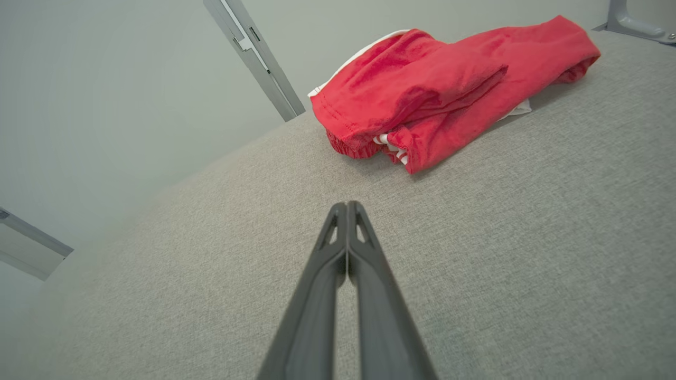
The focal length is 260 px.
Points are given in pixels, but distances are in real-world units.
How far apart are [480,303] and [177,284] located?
279 mm

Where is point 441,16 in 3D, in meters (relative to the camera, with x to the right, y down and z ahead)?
(0.279, -0.462, 0.681)

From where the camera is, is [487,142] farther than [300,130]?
No

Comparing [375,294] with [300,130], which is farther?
[300,130]

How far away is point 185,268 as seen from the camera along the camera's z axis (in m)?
0.279

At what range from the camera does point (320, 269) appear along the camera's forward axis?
7.2 cm

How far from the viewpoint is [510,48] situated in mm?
238

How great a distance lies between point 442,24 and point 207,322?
834 millimetres

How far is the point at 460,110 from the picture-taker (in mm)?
218

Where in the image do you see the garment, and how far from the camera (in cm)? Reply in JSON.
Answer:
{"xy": [443, 89], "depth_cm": 19.6}

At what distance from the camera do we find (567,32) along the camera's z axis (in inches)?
8.49

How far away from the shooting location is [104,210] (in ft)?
2.879

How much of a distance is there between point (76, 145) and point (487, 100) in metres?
1.029

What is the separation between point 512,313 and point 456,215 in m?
0.069

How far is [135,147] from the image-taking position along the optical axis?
76.5 cm

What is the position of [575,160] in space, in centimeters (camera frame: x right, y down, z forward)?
(16.7, -2.0, 17.6)

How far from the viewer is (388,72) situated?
25.6cm

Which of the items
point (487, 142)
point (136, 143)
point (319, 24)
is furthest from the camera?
point (136, 143)
